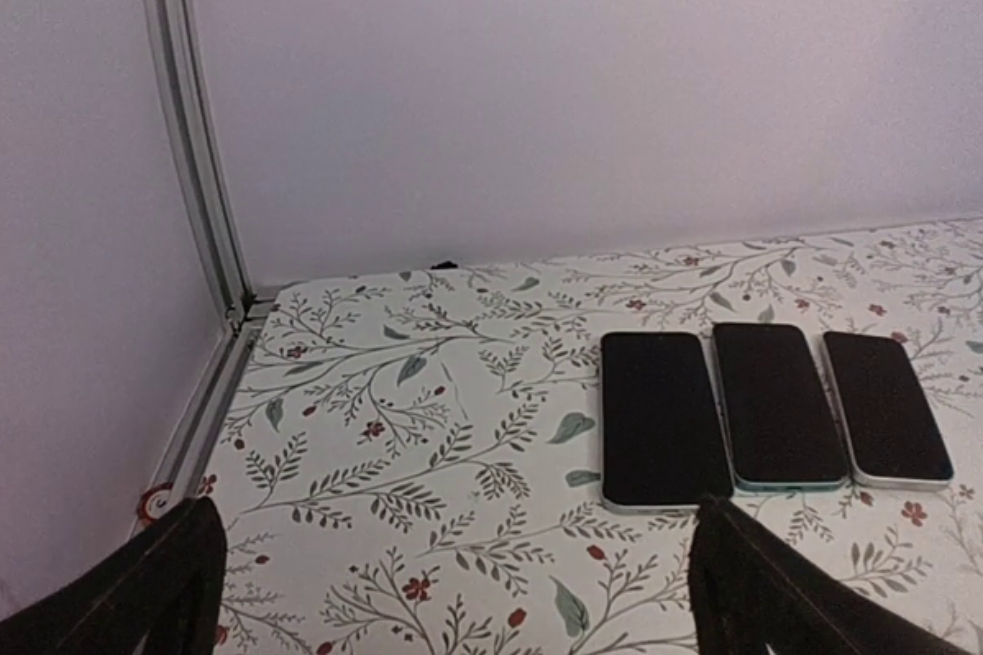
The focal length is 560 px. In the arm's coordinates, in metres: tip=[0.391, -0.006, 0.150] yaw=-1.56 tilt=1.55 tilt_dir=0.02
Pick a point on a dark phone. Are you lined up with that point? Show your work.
Dark phone: at (663, 440)
Where the gripper would land if lowered vertically: below the image
Offset right in the image ≈ 0.104 m
Offset up in the image ≈ 0.147 m
Image right, in the arm's axes = (cos(yaw), sin(yaw)) = (cos(-1.56), sin(-1.56)) = (0.011, -1.000)
Image up, in the arm's axes = (-sin(yaw), cos(yaw)) = (1.000, 0.011)
Move = offset right × image right + offset up × image up = 0.104 × (0.011, -1.000) + 0.147 × (1.000, 0.011) = (0.148, -0.102) m
Goal = tip + move = (0.391, -0.006) + (0.148, -0.102) = (0.539, -0.108) m
Distance to move = √(0.148² + (-0.102)²) = 0.180 m
Lined up (within 0.02 m)? 0.180 ≥ 0.02, so no
